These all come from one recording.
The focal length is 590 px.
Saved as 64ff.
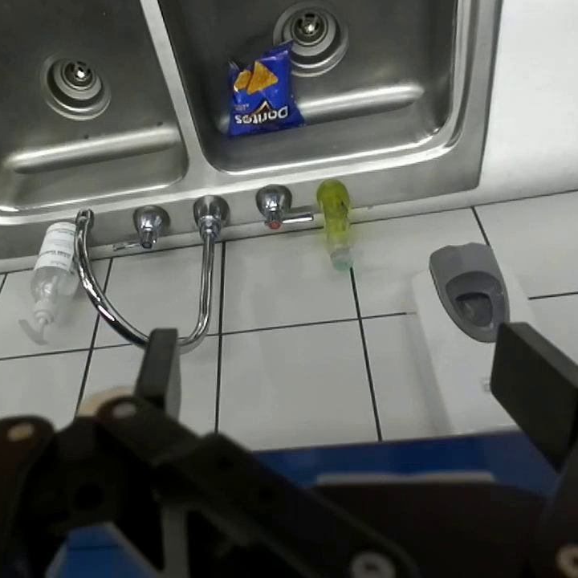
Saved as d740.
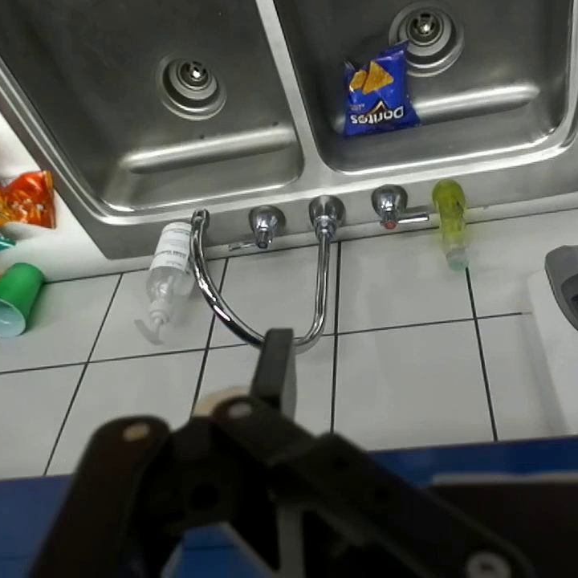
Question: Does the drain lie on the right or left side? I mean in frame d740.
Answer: Left

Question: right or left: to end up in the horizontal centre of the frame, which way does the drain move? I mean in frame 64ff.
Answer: Right

